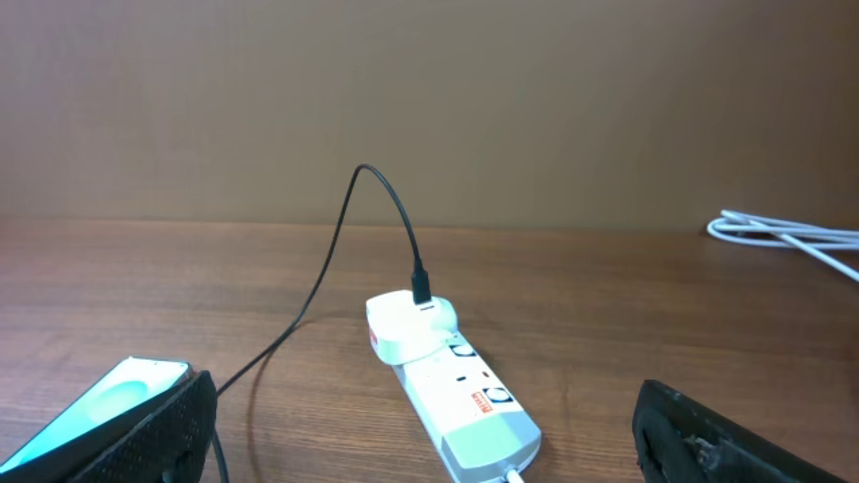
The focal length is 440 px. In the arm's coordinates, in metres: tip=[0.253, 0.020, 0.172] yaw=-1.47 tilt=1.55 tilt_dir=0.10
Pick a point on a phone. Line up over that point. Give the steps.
Phone: at (141, 377)
Going straight down, the gripper lands: below the image
Offset right in the image ≈ -0.240 m
Offset up in the image ≈ 0.202 m
Image right, in the arm's axes = (cos(yaw), sin(yaw)) = (cos(-1.47), sin(-1.47)) = (0.101, -0.995)
Image up, in the arm's axes = (-sin(yaw), cos(yaw)) = (0.995, 0.101)
Move = offset right * image right + offset up * image up = -0.240 * (0.101, -0.995) + 0.202 * (0.995, 0.101) = (0.177, 0.259) m
New position = tip + move = (0.253, 0.020) + (0.177, 0.259) = (0.430, 0.279) m
Length of the move = sqrt(0.177^2 + 0.259^2) = 0.314 m
Already lined up (within 0.02 m)? 0.314 >= 0.02, so no
